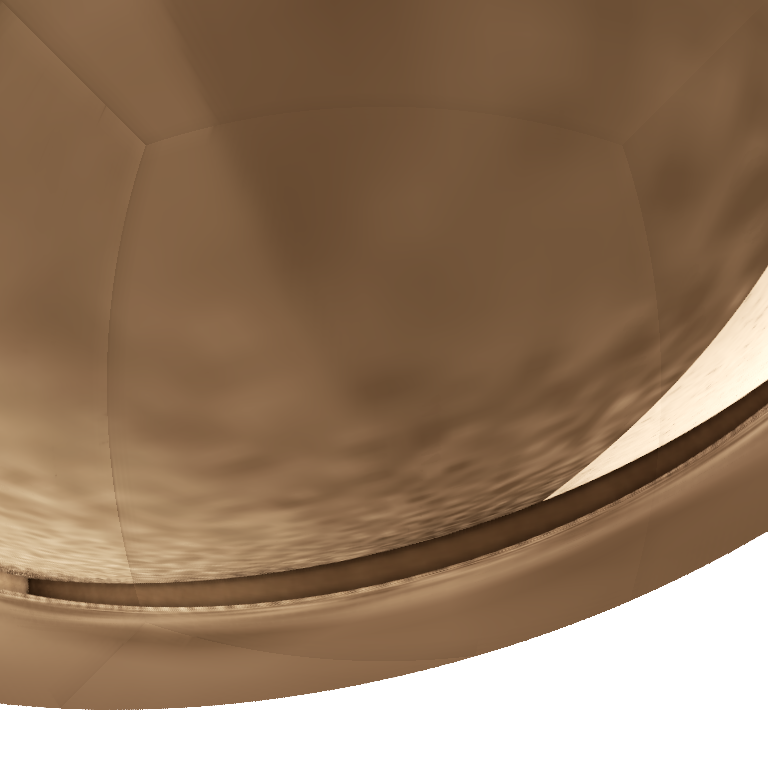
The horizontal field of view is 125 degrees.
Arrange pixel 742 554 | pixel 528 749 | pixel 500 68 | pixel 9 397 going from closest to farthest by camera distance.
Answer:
pixel 500 68, pixel 9 397, pixel 528 749, pixel 742 554

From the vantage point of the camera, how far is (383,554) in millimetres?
1209

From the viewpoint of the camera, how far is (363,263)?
139 mm

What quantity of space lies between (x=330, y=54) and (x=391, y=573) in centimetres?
135.4

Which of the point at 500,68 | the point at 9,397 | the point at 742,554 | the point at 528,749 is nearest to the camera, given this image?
the point at 500,68

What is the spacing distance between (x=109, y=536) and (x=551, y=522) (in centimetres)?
133.9

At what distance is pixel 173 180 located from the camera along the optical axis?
8.7cm

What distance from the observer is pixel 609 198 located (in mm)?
128

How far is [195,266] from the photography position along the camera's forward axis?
0.385 ft

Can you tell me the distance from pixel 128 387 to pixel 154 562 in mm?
815

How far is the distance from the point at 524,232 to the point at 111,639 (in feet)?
0.600

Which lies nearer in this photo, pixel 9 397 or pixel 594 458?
pixel 9 397

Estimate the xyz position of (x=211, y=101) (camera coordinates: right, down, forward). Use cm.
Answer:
(-5.0, -8.1, 7.0)

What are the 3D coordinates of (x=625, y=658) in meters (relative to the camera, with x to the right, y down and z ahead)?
(0.907, 1.031, 0.813)

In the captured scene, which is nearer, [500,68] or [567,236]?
[500,68]

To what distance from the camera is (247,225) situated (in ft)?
0.362

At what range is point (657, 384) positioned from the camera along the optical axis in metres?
0.396

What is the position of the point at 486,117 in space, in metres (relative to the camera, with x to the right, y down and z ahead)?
(0.035, -0.091, 0.093)

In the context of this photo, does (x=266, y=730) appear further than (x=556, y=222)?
Yes

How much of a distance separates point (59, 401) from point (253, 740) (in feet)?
5.345

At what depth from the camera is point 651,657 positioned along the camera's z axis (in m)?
0.779

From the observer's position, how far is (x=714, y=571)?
863mm

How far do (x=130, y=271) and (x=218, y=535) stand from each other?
510 millimetres
